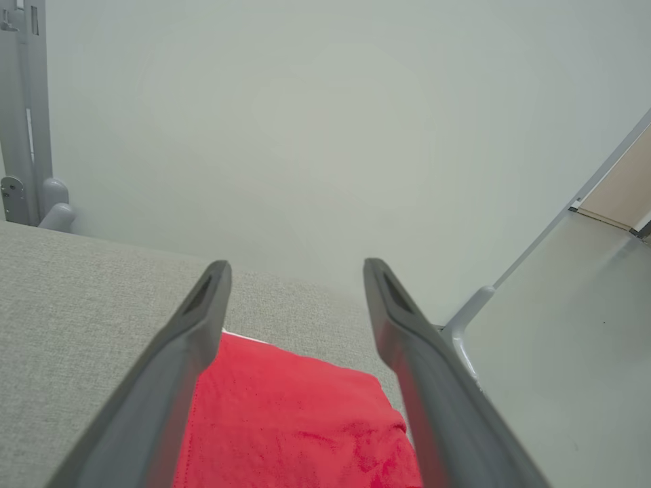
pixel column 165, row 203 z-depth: 51.6 cm.
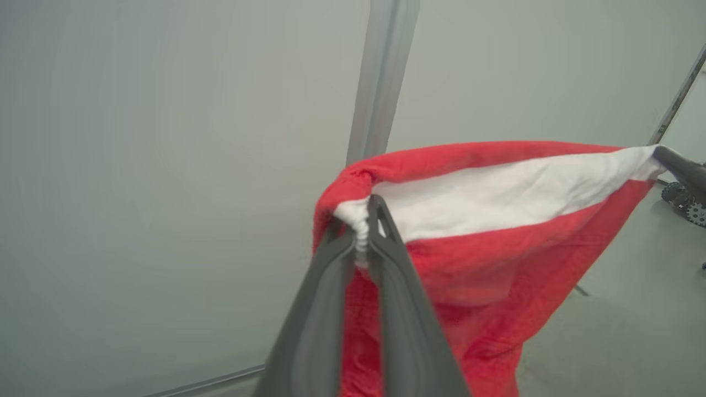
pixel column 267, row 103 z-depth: 28.2 cm.
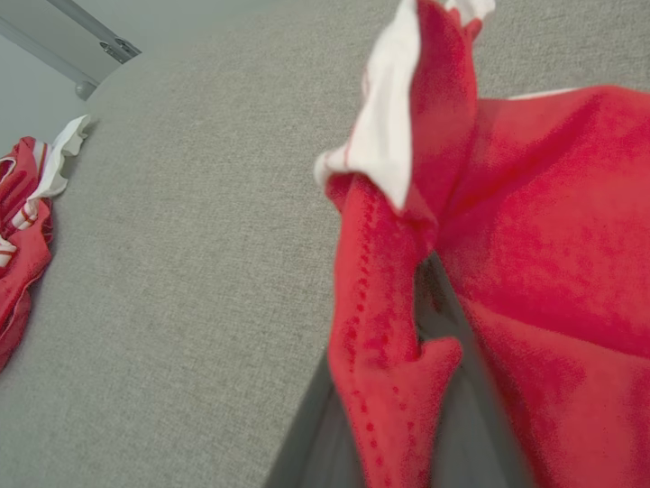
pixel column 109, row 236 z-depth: 33.1 cm.
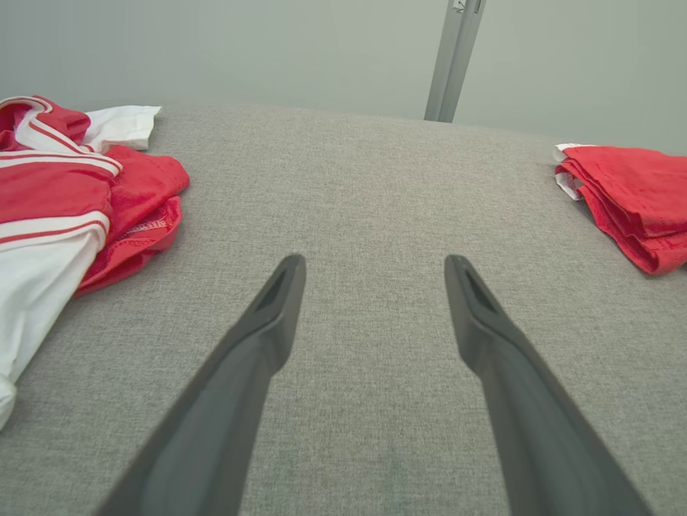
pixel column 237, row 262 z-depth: 22.1 cm.
